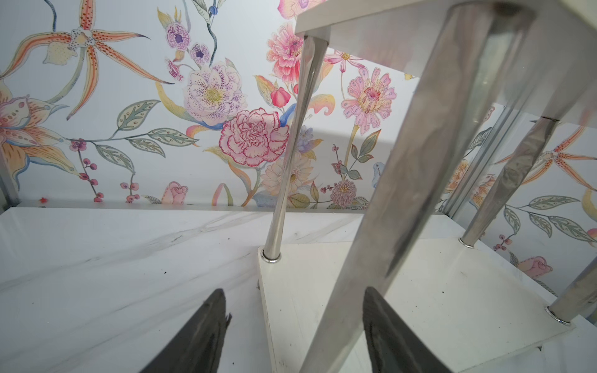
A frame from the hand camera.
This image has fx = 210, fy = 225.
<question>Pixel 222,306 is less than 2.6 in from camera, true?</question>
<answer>No.</answer>
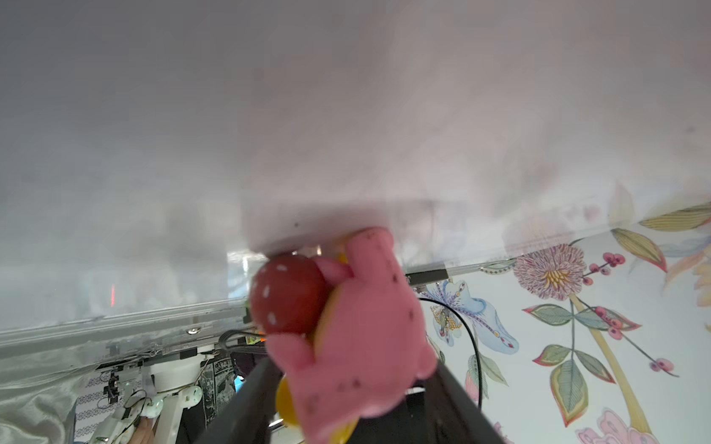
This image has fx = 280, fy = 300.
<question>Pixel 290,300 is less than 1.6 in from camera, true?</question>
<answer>No.</answer>
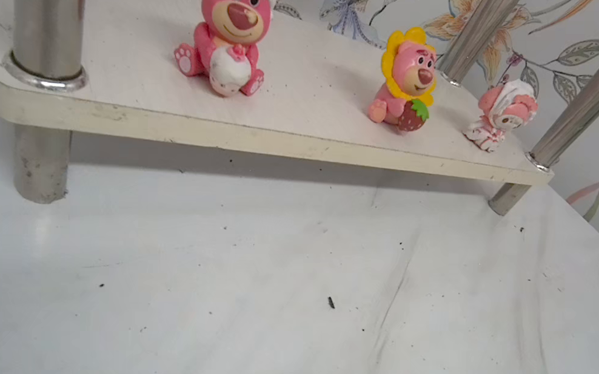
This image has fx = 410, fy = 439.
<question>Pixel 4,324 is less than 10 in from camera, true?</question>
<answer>Yes.</answer>
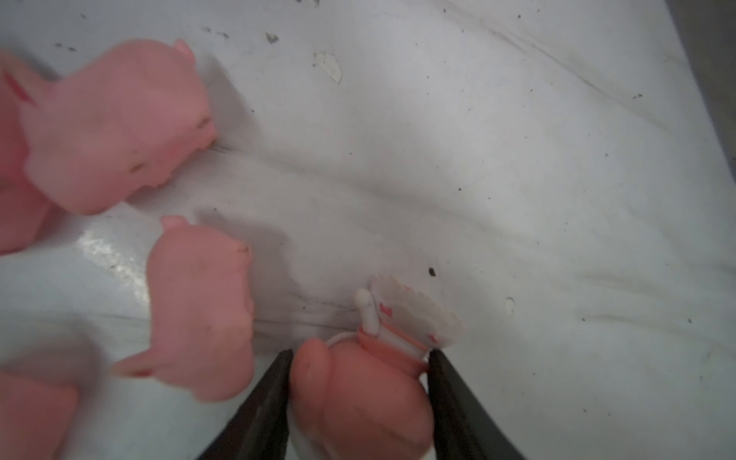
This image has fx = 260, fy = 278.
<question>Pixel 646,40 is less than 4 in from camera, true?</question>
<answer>No.</answer>
